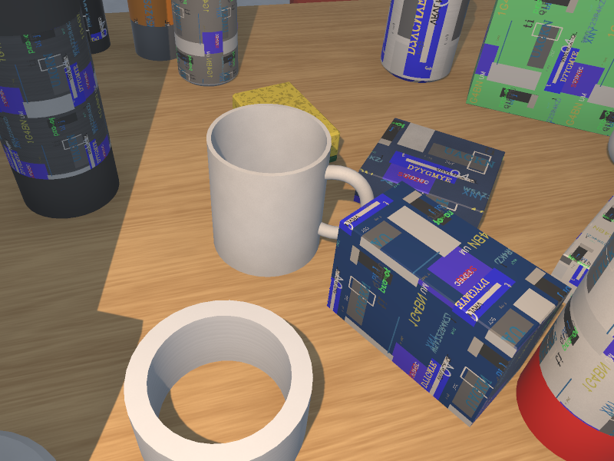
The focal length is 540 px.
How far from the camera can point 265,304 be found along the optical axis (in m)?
0.38

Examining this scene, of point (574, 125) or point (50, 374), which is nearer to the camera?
point (50, 374)

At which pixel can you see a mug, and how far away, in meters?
(272, 204), 0.350 meters

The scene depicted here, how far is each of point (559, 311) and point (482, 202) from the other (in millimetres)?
99

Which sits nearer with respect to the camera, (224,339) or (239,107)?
(224,339)

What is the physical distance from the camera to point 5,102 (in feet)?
1.17

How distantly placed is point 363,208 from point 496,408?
0.15 metres

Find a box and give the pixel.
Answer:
(440, 297)

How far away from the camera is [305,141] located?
1.316 ft

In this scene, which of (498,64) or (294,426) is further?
(498,64)

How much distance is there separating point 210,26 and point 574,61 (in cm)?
36.2

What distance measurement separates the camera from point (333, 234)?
1.317 ft

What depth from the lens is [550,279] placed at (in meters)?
0.30

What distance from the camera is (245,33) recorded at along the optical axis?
26.97 inches

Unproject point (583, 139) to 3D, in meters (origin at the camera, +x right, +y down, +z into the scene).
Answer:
(0.289, -0.095, 0.564)

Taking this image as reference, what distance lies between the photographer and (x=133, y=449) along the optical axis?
0.30 metres

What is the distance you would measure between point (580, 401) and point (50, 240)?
1.220 ft

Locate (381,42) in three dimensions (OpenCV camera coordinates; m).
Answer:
(0.095, -0.241, 0.694)

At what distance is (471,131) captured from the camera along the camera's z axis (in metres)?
0.56
